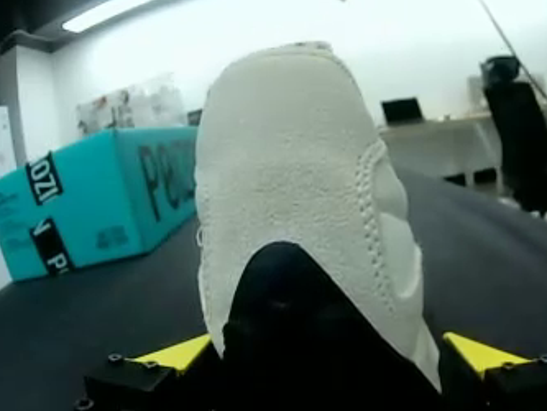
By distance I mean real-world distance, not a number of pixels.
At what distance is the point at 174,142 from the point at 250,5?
298.1 cm

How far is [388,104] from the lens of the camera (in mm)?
2824

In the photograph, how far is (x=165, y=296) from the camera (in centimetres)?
26.8

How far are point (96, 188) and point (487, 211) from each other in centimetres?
43.3

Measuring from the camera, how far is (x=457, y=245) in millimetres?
225

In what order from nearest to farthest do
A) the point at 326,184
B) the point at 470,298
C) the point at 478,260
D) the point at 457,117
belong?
the point at 326,184, the point at 470,298, the point at 478,260, the point at 457,117

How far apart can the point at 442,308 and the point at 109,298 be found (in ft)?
0.91

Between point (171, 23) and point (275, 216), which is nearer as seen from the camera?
point (275, 216)

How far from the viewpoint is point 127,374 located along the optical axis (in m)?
0.07

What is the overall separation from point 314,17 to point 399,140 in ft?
4.69

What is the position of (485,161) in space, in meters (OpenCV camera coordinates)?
(2.108, -0.458, 3.006)

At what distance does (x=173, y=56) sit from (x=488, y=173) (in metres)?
3.38

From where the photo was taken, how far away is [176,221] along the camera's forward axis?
0.52m

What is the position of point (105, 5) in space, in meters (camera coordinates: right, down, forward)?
(-1.652, -1.836, 2.595)

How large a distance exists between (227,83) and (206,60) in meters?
3.35

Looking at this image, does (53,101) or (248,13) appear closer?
(248,13)

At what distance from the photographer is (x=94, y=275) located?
1.232 feet

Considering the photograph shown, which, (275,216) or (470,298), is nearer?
(275,216)

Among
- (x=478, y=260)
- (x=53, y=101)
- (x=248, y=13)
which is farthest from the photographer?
(x=53, y=101)

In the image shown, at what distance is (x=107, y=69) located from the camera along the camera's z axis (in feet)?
10.48

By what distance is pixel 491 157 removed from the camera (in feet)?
9.64

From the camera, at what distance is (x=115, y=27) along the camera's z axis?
3101 millimetres

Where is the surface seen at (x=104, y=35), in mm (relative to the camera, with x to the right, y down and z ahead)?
(-1906, -1809, 3126)
